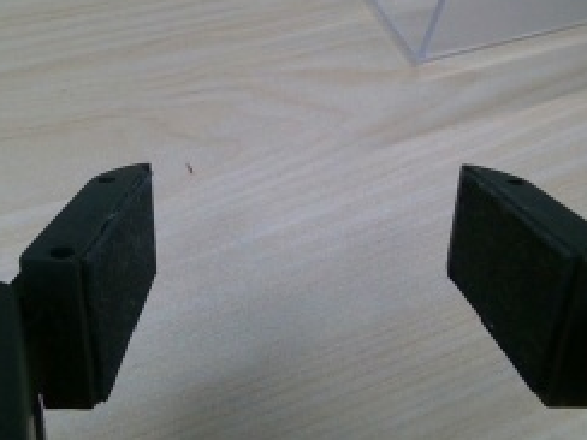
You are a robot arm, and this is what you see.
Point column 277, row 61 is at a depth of 8 inches.
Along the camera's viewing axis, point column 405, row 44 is 8 inches out.
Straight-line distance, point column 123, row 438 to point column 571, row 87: 8 inches.
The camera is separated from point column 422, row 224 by 6 inches.
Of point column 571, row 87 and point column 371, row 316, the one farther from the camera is point column 571, row 87.
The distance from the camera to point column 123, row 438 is 5 inches.
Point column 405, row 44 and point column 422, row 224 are 3 inches apart.
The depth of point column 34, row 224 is 6 inches.
